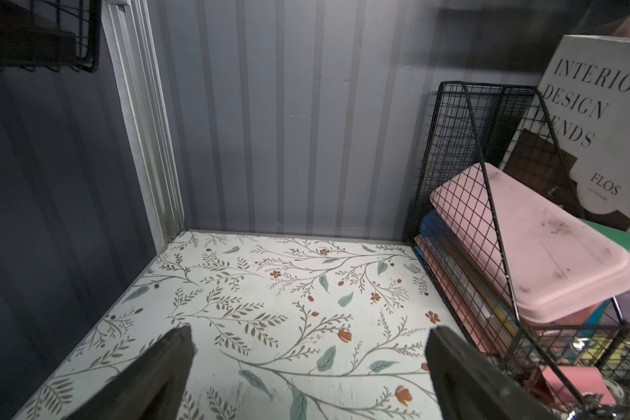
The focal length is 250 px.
gap fingertips the pink case at column 569, row 267 = 252 millimeters.
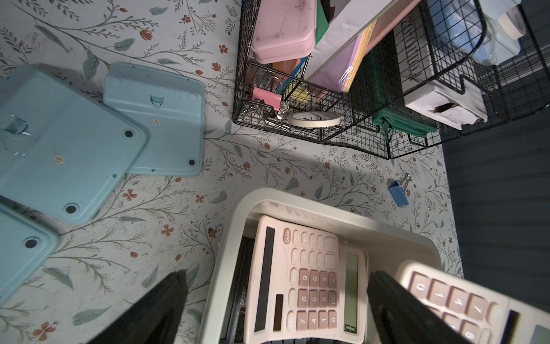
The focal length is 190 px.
gap fingertips the calculator at column 306, row 293 = 174 millimeters.
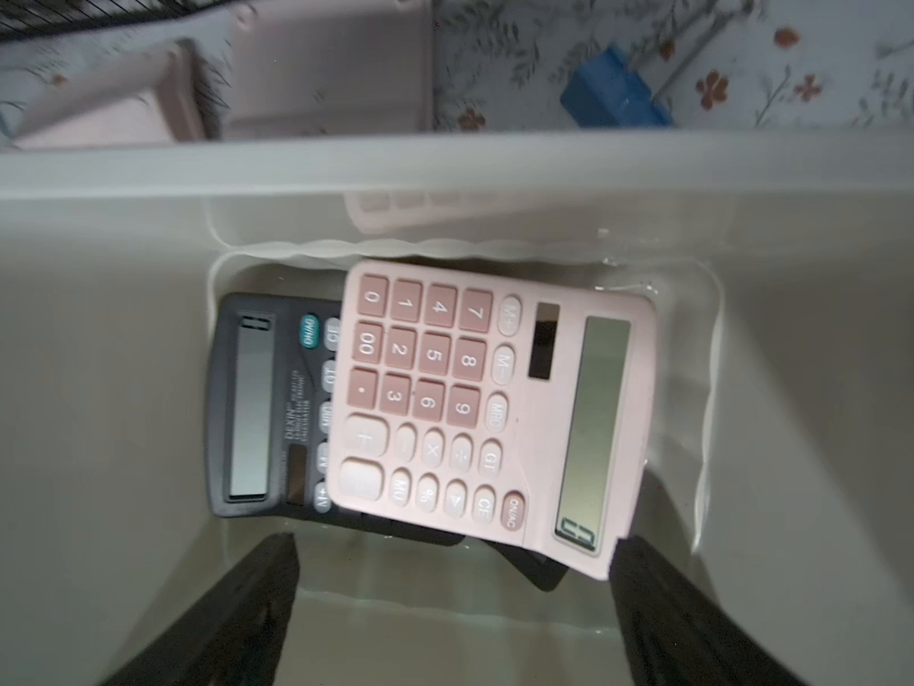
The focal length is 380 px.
gap fingertips the pink calculator at column 498, row 377 = 87 millimeters.
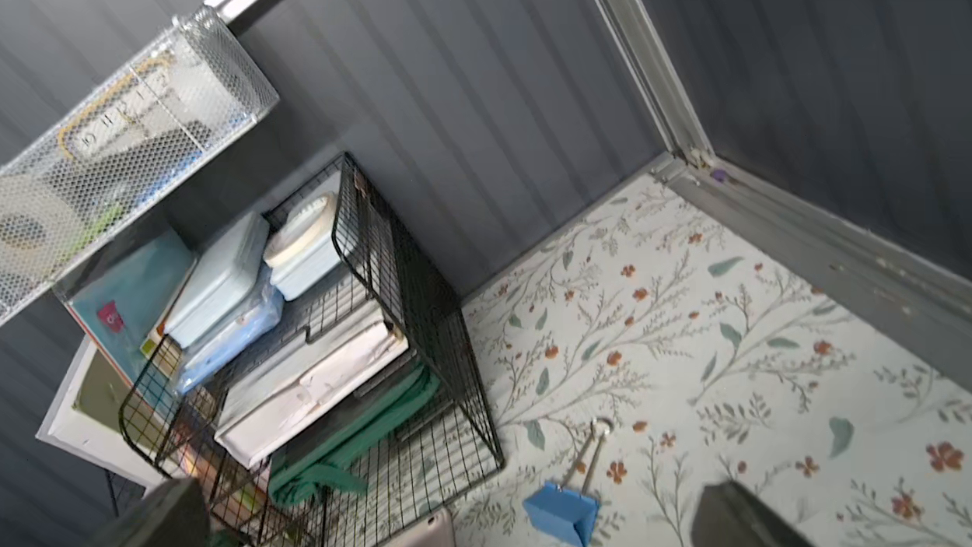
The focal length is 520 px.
gap fingertips the blue binder clip at column 563, row 511 = 348 millimeters.
